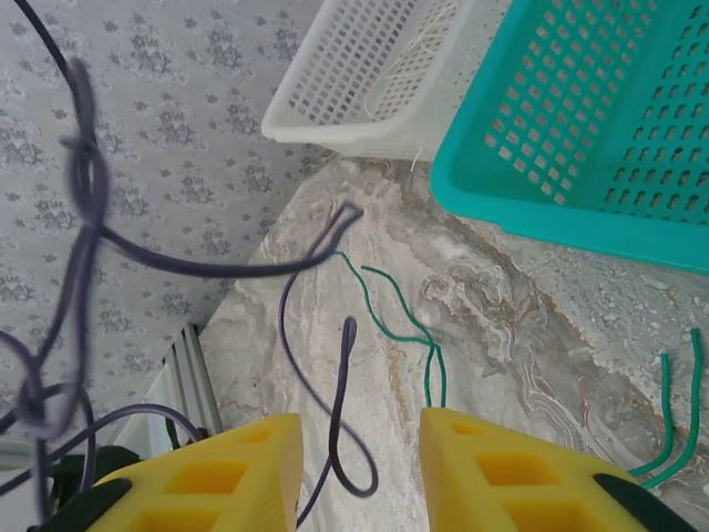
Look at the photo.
Prompt: Checking: how far is point (380,350) from my camera right now?
Response: 365 mm

Prompt: Checking: how far is point (514,448) from my camera right now?
Response: 72 mm

Prompt: Checking: how far is point (648,110) from my camera right now?
Response: 279 mm

Prompt: Checking: how far is point (361,228) from my camera right now?
Response: 454 mm

